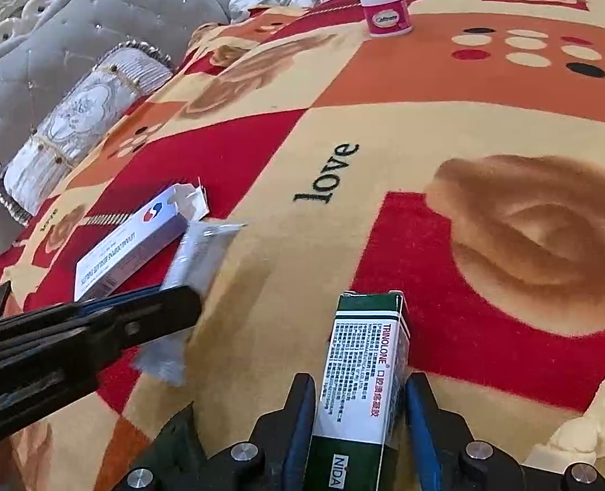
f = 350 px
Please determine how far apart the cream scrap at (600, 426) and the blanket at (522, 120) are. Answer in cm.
About 18.1 centimeters
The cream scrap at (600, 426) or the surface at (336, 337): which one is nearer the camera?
The cream scrap at (600, 426)
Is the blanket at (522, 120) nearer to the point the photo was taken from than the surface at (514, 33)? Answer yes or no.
Yes
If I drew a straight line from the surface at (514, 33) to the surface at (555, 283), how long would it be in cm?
About 30.3 centimeters
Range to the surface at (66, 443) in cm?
About 16.8 centimeters
